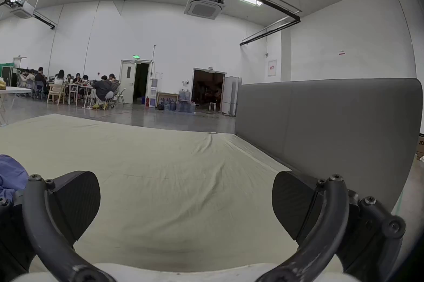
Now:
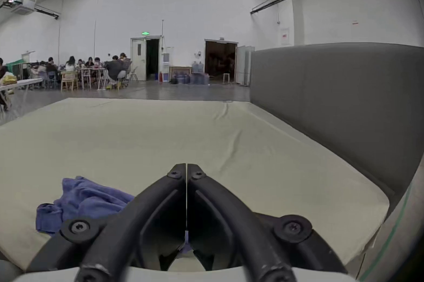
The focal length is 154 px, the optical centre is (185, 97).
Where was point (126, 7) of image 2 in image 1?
[121, 28]
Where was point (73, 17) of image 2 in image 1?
[68, 30]
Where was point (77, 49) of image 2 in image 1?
[67, 63]
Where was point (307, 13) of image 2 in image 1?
[295, 45]
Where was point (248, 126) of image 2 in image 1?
[231, 159]
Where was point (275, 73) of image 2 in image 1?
[260, 107]
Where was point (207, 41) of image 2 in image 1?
[196, 70]
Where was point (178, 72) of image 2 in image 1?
[165, 99]
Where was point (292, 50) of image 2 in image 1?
[278, 86]
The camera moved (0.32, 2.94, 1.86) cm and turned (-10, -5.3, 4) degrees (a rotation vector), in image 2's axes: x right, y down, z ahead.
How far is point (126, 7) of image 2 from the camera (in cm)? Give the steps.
Same point in image 1: (121, 28)
Lens distortion: too large to triangulate
Estimated depth ≈ 620.3 cm
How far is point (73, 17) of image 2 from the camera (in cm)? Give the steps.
Same point in image 1: (68, 30)
Lens distortion: too large to triangulate
Estimated depth ≈ 591.3 cm
